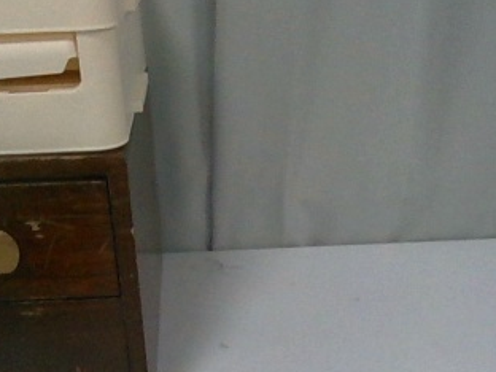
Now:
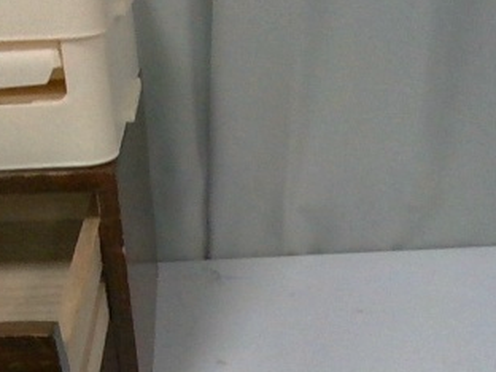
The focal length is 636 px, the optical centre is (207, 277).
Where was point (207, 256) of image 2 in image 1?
[210, 247]
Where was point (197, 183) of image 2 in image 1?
[201, 176]
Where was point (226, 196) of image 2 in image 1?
[228, 189]
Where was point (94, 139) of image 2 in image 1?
[106, 125]
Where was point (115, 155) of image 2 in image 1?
[125, 141]
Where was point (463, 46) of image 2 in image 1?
[456, 44]
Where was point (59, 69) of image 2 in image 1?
[74, 59]
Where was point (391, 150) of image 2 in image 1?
[388, 144]
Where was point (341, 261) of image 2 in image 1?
[339, 253]
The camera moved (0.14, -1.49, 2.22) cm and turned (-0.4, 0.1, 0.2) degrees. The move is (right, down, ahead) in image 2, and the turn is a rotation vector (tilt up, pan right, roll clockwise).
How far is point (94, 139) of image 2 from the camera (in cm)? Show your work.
Same point in image 1: (106, 125)
Lens distortion: small
Without the rotation = (106, 125) rotated by (0.4, -0.1, -0.2) degrees = (104, 121)
Disparity in y = 121 - 139 = -18 px
Pixels from centre = 121 - 277 = -156 px
Depth = (focal length · move down - pixels from centre · move ahead) / disparity = (636 · (-1.49) - (-156) · 2.22) / (-18) = (-947.64 - (-346.32)) / (-18) = -601.32 / (-18) = 33.4 cm
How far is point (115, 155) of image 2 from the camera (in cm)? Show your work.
Same point in image 1: (125, 141)
Lens distortion: small
Without the rotation = (125, 141) rotated by (0.4, -0.1, -0.2) degrees = (123, 137)
Disparity in y = 137 - 155 = -18 px
Pixels from centre = 137 - 277 = -140 px
Depth = (focal length · move down - pixels from centre · move ahead) / disparity = (636 · (-1.49) - (-140) · 2.22) / (-18) = (-947.64 - (-310.8)) / (-18) = -636.84 / (-18) = 35.4 cm
